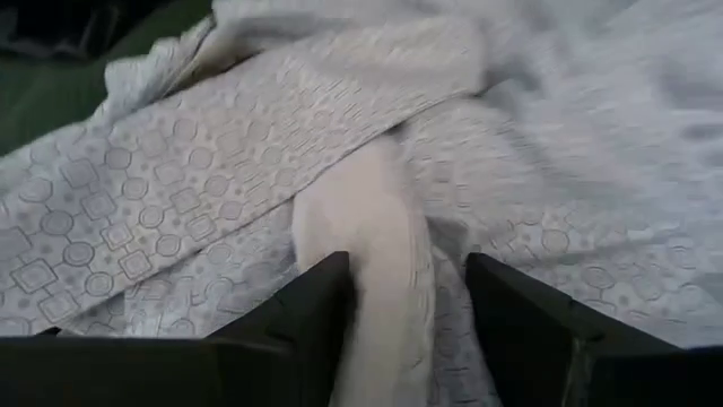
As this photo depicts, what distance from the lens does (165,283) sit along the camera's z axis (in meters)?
0.120

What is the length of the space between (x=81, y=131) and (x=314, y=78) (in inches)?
3.33

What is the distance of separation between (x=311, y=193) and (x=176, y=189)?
0.047 m

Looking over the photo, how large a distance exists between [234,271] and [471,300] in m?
0.073

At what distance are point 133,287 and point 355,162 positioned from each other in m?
0.084

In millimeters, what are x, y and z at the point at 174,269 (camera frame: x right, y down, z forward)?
(-64, 21, 122)

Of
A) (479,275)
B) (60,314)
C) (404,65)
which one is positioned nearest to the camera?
(479,275)

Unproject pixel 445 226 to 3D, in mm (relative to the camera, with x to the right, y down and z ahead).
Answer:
(25, 6, 114)

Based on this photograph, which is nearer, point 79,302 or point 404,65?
point 79,302

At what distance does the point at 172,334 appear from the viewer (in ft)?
0.359

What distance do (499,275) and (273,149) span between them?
0.088 meters

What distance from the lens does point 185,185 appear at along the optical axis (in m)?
0.127

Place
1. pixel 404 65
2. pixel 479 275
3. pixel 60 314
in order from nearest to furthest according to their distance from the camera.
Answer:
pixel 479 275 < pixel 60 314 < pixel 404 65

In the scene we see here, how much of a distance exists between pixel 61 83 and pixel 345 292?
7.63 inches

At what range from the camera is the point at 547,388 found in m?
0.064

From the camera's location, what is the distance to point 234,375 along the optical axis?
0.039m

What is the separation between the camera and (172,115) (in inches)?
5.17

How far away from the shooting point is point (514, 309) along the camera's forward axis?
0.247ft

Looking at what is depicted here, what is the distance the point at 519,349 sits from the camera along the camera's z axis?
0.242ft

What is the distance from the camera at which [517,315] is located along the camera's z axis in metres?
0.074

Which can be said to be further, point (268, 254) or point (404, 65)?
point (404, 65)

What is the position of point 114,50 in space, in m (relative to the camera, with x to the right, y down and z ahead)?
(-0.129, -0.081, 0.186)
